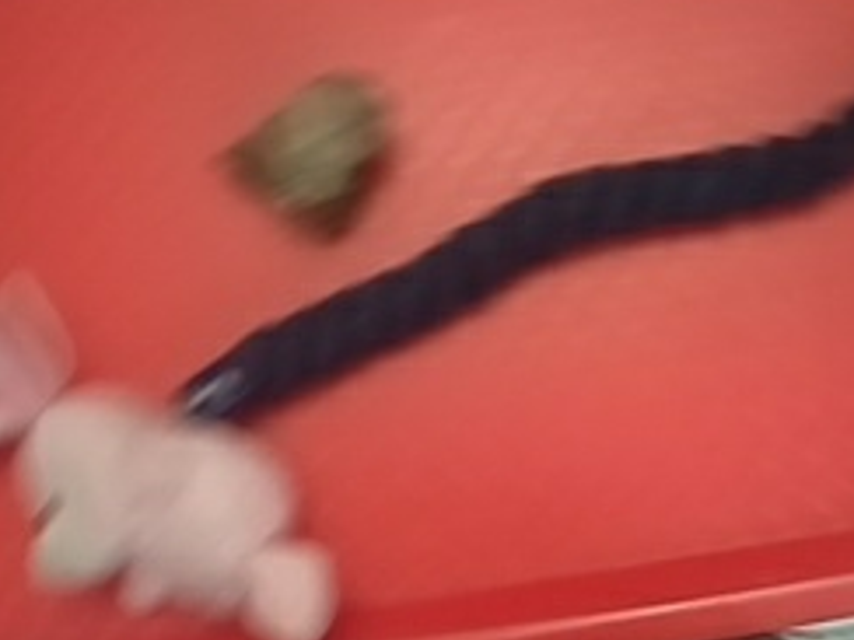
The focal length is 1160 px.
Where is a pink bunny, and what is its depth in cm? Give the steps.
Location: (145, 494)
Opposite edges: (45, 586), (171, 410)
Span in pixels = sqrt((171 - 45)^2 + (586 - 410)^2) = 216 px
Physical span: about 5.2 cm
Distance from the camera = focal length * physical span / span in pixels = 1160 * 5.2 / 216 = 27.9 cm
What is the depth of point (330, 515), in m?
0.282
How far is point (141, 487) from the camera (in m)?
0.268
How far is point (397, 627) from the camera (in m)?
0.274
